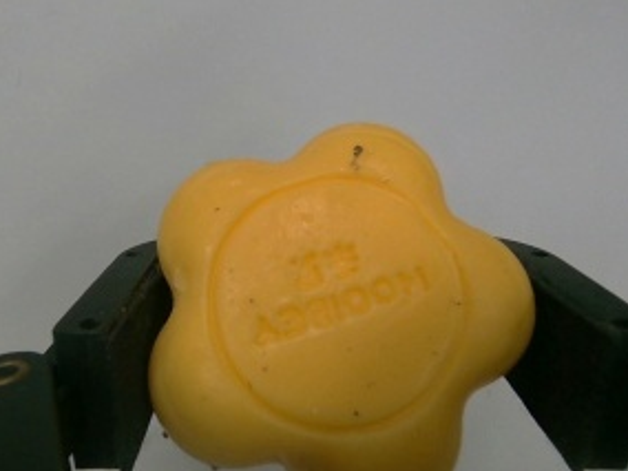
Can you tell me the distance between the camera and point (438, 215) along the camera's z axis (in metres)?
0.075

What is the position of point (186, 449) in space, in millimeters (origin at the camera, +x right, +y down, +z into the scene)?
(-19, 31, 68)

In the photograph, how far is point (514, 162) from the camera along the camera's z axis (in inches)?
7.46

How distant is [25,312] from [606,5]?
0.269m

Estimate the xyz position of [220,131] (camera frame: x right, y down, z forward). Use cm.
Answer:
(-3.7, -4.0, 18.6)

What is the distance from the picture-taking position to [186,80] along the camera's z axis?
0.194m

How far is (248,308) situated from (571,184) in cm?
16.3

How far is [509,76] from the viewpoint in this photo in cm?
20.5

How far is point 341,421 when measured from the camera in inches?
2.59

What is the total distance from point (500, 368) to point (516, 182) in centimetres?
12.8

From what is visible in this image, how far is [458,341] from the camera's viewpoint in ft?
0.229

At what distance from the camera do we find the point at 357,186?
2.83 inches

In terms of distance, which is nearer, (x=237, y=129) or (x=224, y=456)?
(x=224, y=456)

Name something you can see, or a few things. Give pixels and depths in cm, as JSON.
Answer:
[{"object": "yellow flower-shaped soap bar", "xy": [341, 321], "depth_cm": 6.7}]

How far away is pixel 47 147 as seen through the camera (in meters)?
0.178

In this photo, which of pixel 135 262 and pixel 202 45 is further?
pixel 202 45

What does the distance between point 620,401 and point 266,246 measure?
0.055m
